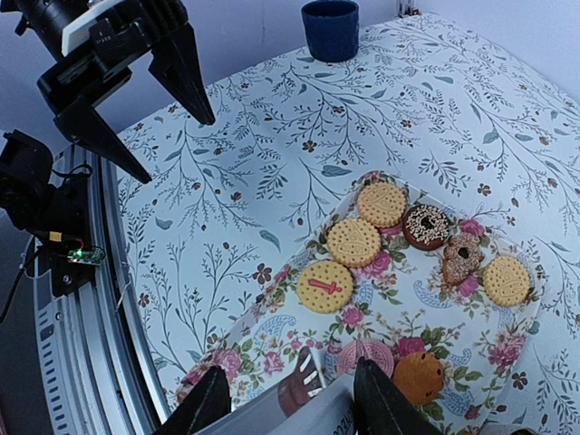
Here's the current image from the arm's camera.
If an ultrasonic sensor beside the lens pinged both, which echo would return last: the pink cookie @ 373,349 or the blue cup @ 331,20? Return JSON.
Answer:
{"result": "the blue cup"}
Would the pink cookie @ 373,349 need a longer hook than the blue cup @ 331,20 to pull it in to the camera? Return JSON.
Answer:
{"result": "no"}
